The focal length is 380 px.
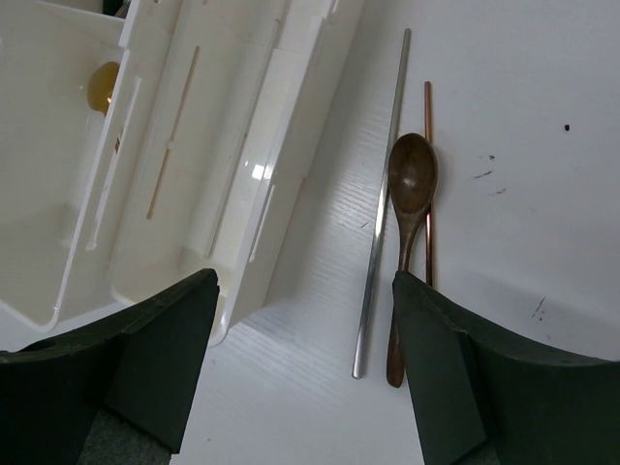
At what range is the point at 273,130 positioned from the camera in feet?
0.91

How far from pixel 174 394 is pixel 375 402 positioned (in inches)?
7.05

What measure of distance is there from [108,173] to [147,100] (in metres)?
0.05

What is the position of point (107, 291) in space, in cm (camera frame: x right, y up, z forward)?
(-14.2, -4.1, 25.4)

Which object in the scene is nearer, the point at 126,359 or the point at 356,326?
the point at 126,359

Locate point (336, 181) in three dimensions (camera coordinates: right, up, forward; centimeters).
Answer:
(1.3, 3.3, 26.4)

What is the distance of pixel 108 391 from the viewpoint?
0.244 feet

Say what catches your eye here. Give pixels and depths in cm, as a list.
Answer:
- silvery chopstick (383, 196): 25.2 cm
- thin brown chopstick (429, 237): 24.1 cm
- brown spoon (410, 194): 23.3 cm

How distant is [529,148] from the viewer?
22.5 centimetres

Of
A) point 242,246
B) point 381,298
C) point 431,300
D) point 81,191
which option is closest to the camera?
point 431,300

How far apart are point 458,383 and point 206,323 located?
3.56 inches

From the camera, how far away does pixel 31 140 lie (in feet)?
1.01

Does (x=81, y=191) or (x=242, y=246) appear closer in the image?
(x=242, y=246)

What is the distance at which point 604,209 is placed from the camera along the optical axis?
212 millimetres

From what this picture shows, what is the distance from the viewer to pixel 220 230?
290 mm

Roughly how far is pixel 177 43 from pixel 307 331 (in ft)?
0.68

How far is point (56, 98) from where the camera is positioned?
1.028 ft

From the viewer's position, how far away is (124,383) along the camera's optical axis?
8.1 centimetres
